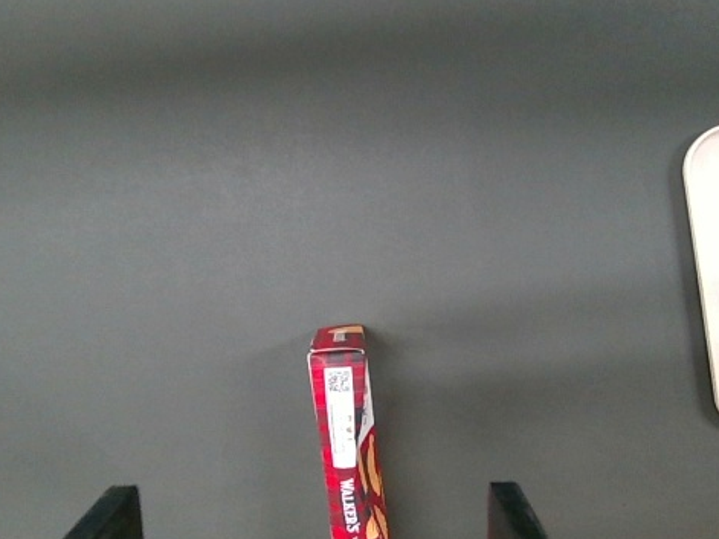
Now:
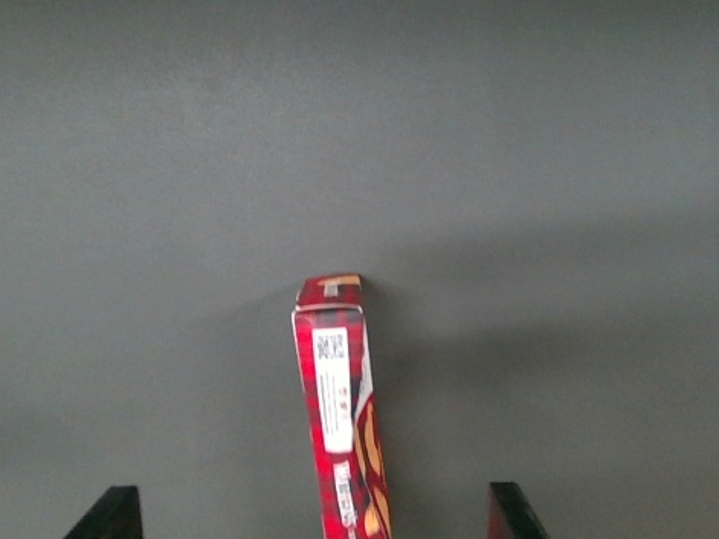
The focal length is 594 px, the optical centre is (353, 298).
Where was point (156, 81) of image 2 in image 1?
[199, 168]
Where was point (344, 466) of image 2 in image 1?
[349, 480]
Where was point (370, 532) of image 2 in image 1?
[370, 538]
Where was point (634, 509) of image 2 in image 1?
[604, 532]
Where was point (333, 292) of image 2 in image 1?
[341, 338]
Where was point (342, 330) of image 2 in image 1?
[348, 368]
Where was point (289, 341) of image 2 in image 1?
[304, 379]
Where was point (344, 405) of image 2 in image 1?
[349, 429]
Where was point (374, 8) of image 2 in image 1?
[375, 112]
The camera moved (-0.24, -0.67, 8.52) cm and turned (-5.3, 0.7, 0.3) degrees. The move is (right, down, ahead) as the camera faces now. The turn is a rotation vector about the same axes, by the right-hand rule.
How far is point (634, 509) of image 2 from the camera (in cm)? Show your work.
Same point in image 1: (604, 532)
Lens distortion: small
With the camera's turn undone = (604, 532) rotated by (5.3, -0.7, -0.3) degrees = (589, 468)
Parallax in x = 589 − 634 = -45 px
Pixels from centre = 589 − 353 = 236 px
Depth = (focal length × move right − pixels from centre × move ahead) ÷ parallax = (594 × (-0.24) − 236 × 8.52) ÷ (-45) = (-142.56 − 2010.72) ÷ (-45) = -2153.28 ÷ (-45) = 47.9 cm
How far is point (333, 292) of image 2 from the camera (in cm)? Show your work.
Same point in image 1: (341, 338)
Lens distortion: small
With the camera's turn undone = (341, 338) rotated by (5.3, -0.7, -0.3) degrees = (334, 283)
Parallax in y = 283 − 292 = -9 px, too small to triangulate
Depth by eye ≈ 36.7 cm
